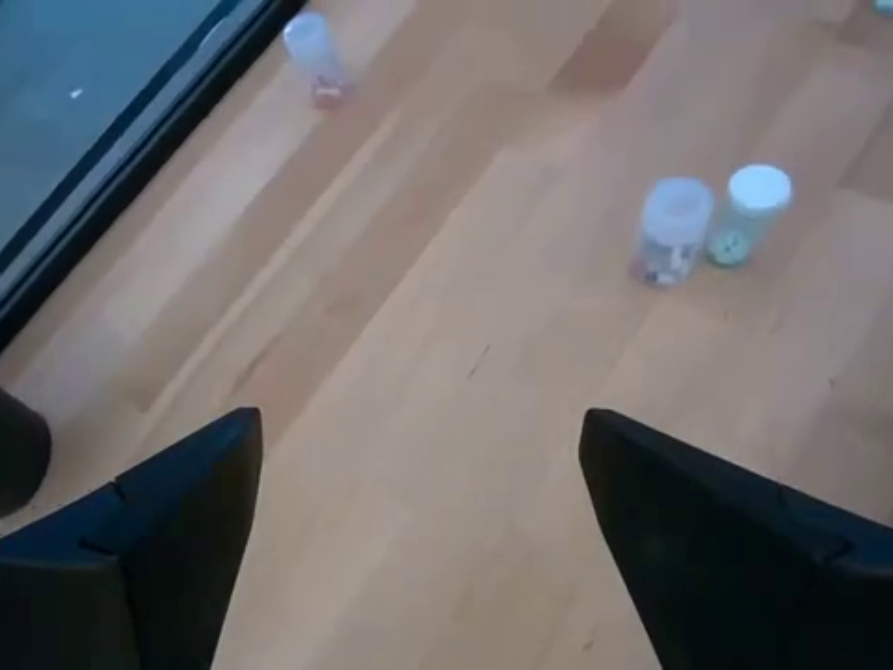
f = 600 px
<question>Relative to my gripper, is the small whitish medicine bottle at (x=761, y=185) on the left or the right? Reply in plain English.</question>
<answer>To grasp the small whitish medicine bottle at (x=761, y=185), the jaws have to slide right.</answer>
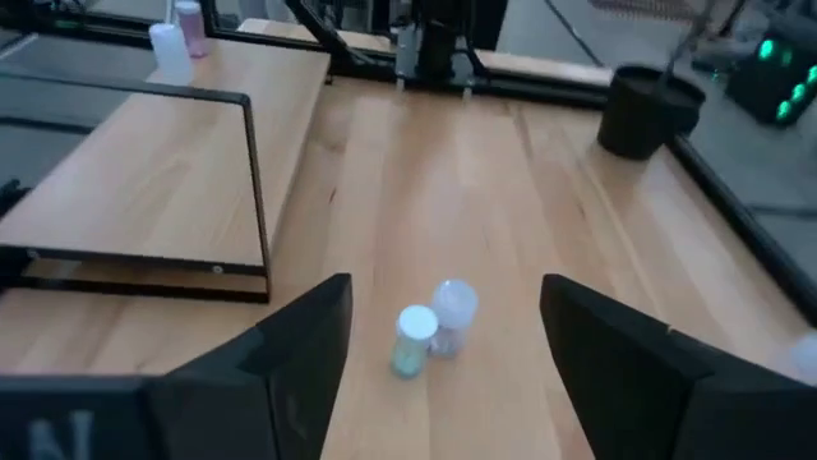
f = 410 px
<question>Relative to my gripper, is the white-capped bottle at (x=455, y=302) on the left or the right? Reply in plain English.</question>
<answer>To grasp the white-capped bottle at (x=455, y=302), the jaws have to slide right.</answer>
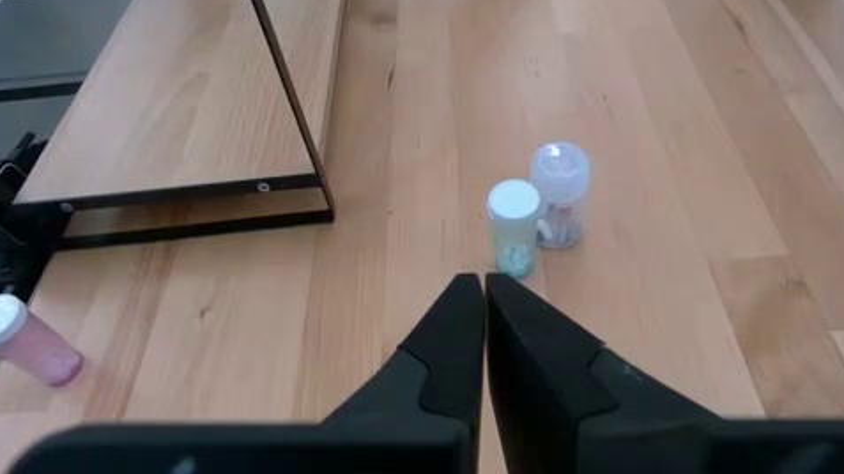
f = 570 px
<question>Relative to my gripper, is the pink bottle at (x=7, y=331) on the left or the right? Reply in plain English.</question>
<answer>To grasp the pink bottle at (x=7, y=331), the jaws have to slide left.</answer>
